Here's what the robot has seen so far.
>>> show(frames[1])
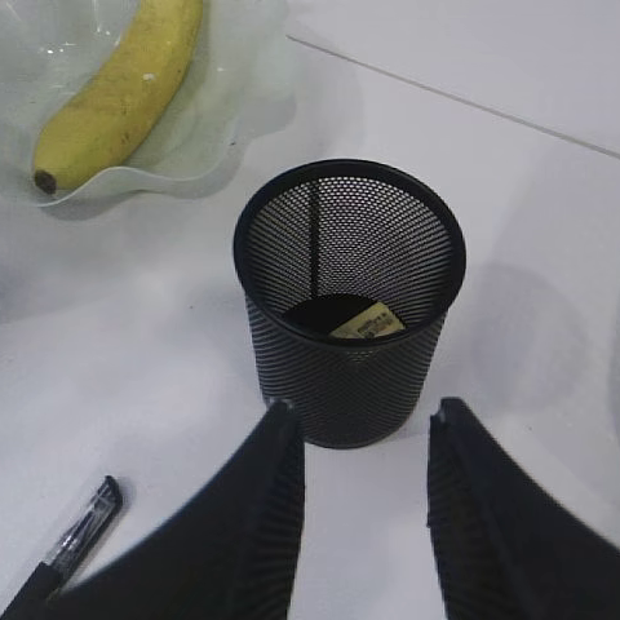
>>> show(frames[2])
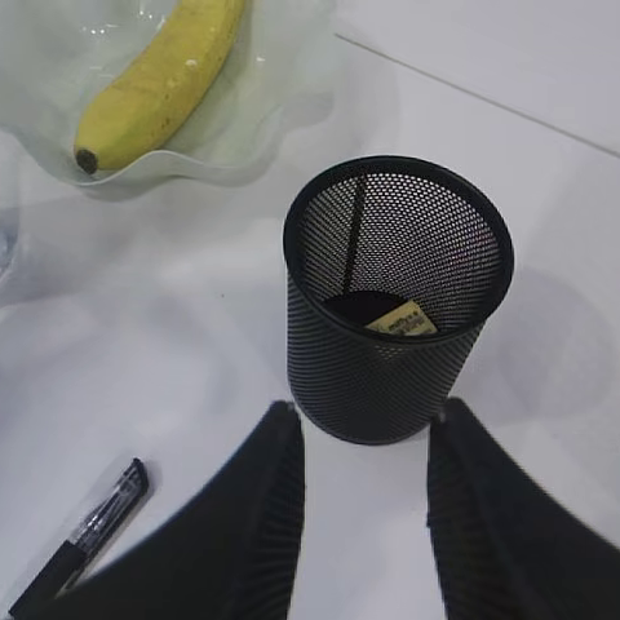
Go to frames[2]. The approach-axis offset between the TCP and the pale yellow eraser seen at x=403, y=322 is 17.1 centimetres.
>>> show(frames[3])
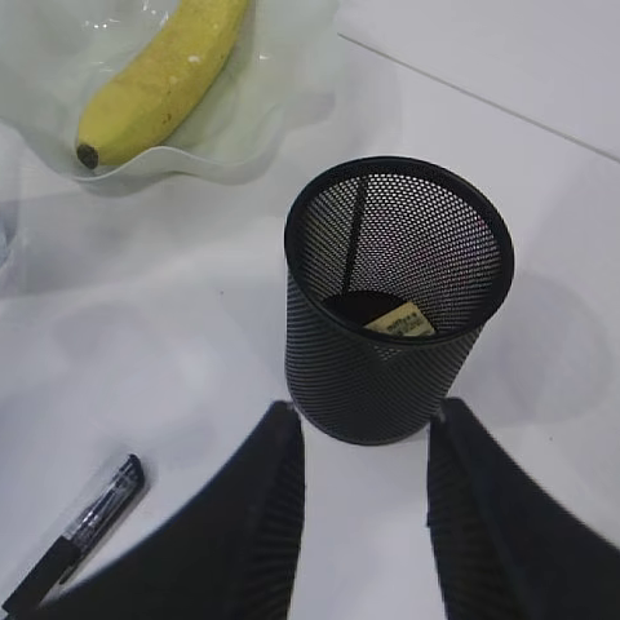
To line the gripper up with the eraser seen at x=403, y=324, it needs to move 2.2 centimetres right.
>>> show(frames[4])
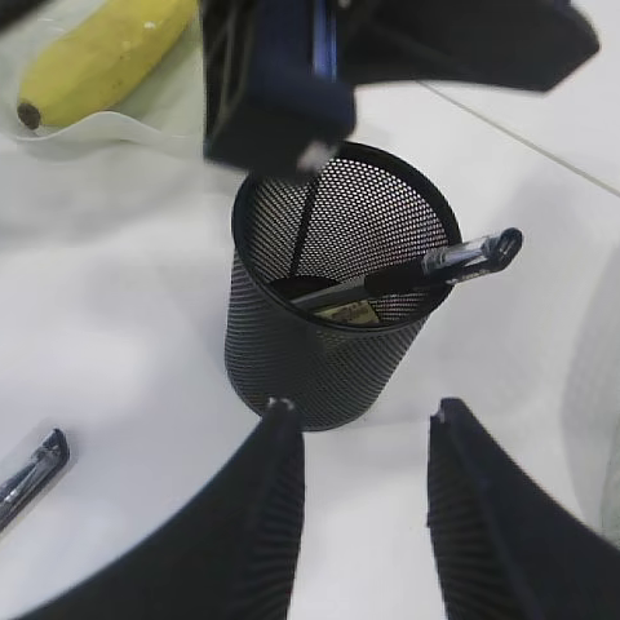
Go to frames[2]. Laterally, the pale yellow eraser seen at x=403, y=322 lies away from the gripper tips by 2.2 centimetres right.
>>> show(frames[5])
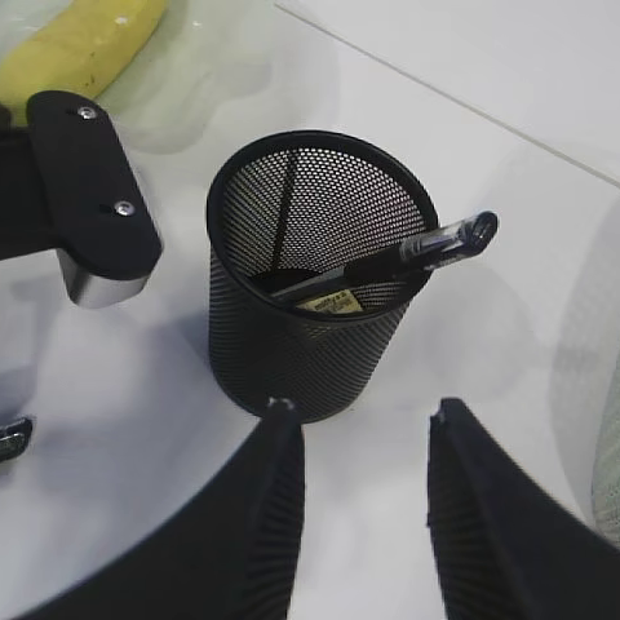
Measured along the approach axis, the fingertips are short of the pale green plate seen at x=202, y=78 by 30.4 centimetres.
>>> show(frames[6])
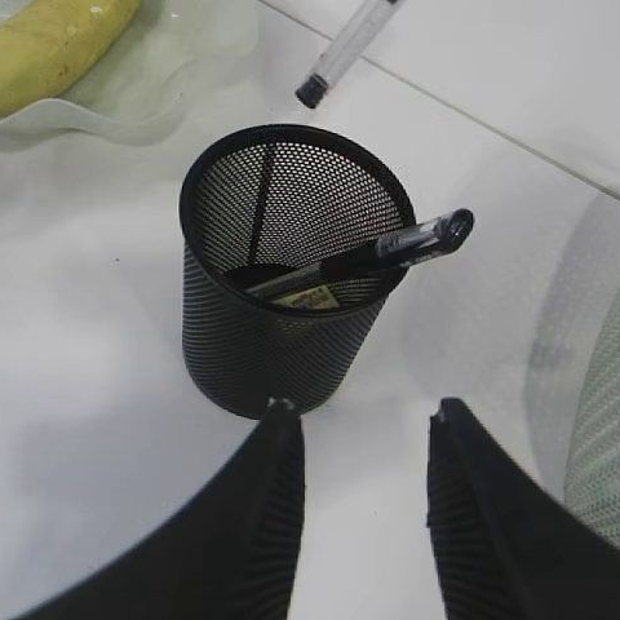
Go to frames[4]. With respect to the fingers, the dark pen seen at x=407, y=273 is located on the right.
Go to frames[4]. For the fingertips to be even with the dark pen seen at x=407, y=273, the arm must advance 10.6 centimetres.
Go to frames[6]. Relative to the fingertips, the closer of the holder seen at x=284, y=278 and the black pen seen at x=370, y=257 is the black pen.
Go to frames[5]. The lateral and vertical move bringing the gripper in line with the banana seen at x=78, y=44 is 14.2 centimetres left and 5.0 centimetres up.
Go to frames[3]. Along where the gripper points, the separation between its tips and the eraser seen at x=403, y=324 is 17.0 centimetres.
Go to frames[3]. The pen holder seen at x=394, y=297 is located 20.3 centimetres from the end effector's fingertips.
